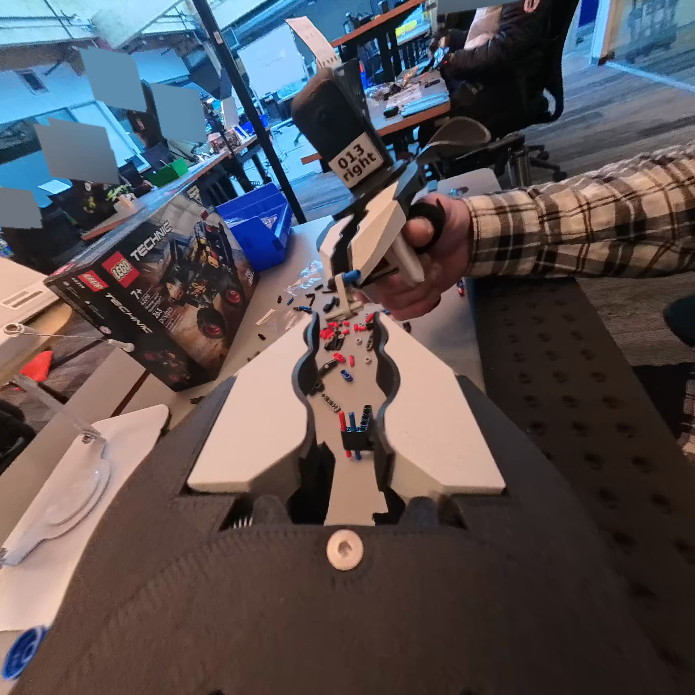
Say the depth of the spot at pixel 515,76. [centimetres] 138.8 centimetres
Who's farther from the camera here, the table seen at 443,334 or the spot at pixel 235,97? The spot at pixel 235,97
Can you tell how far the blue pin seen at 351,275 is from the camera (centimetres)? 15.1 centimetres
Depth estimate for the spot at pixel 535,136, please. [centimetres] 229.4 centimetres
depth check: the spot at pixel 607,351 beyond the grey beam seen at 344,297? Yes
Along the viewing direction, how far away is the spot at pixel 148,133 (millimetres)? 3399 millimetres
